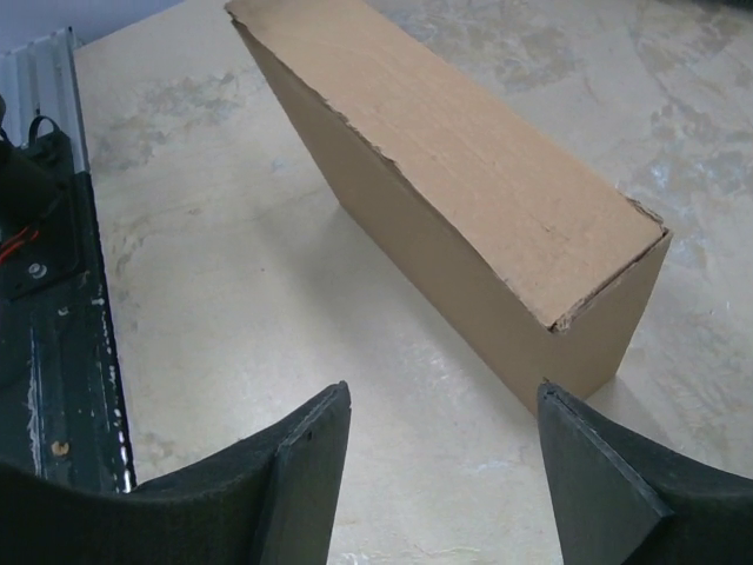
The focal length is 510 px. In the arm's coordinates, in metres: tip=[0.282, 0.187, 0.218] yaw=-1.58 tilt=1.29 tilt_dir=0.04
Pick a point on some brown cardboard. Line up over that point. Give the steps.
Brown cardboard: at (526, 247)
Going straight down, the gripper lands at: (491, 474)
Offset right in the picture ≈ 0.028 m
Offset up in the picture ≈ 0.054 m
Picture right, in the arm's axes = (cos(yaw), sin(yaw)) = (cos(-1.58), sin(-1.58)) = (-0.009, -1.000)
Picture up, in the arm's axes = (-sin(yaw), cos(yaw)) = (1.000, -0.009)
Move = offset right * picture right + offset up * picture up = 0.028 * (-0.009, -1.000) + 0.054 * (1.000, -0.009) = (0.054, -0.028) m
Goal = tip + move = (0.282, 0.187) + (0.054, -0.028) = (0.336, 0.159) m
Length of the move = sqrt(0.054^2 + (-0.028)^2) = 0.061 m
Already lined up (within 0.02 m)? 0.061 >= 0.02, so no
